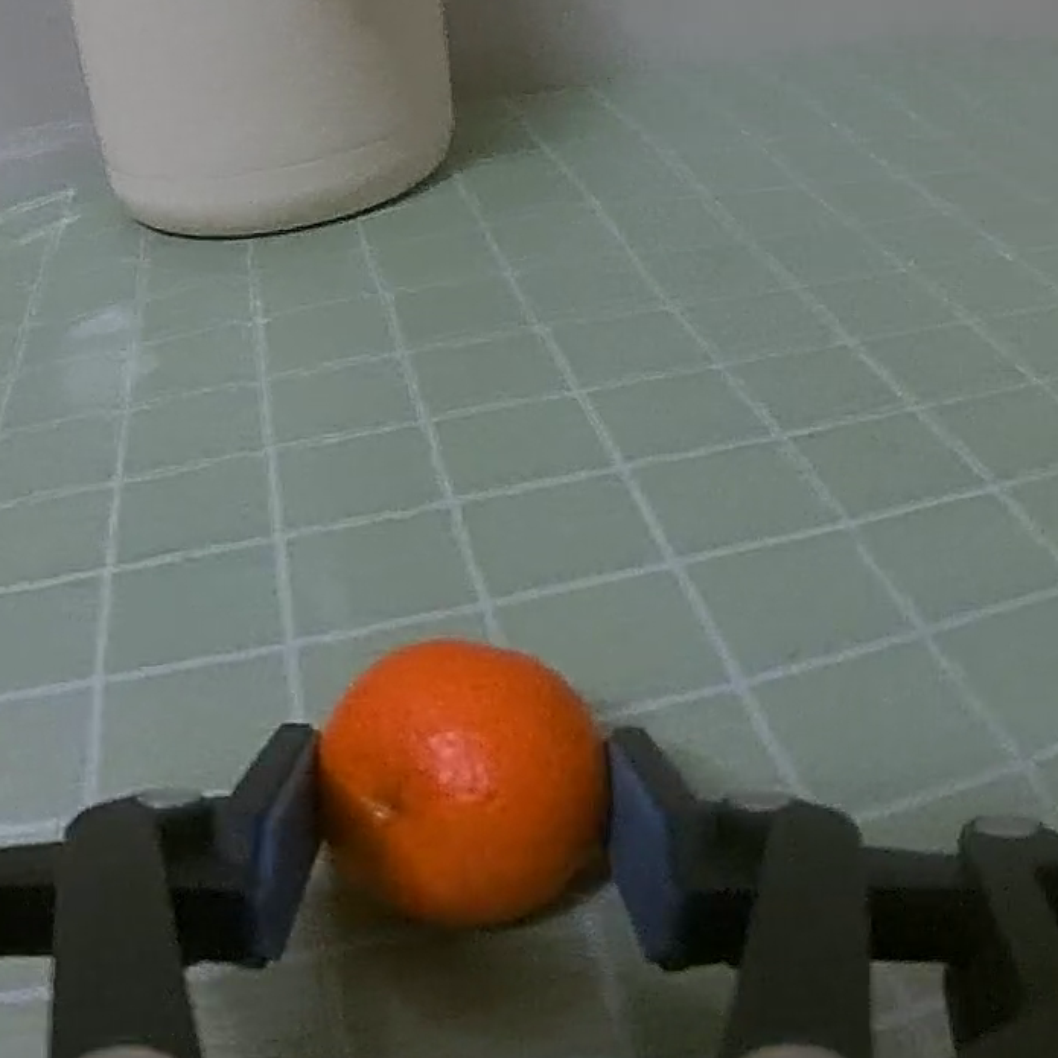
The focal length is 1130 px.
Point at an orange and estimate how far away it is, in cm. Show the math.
Location: (463, 784)
Edges: (462, 640), (462, 927)
Size in the image = 927 - 640 = 287 px
Physical size ~ 3.7 cm
Depth = focal length * physical size / size in the image = 1130 * 3.7 / 287 = 14.6 cm
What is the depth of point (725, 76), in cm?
47.2
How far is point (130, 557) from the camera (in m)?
0.231
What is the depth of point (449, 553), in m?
0.221
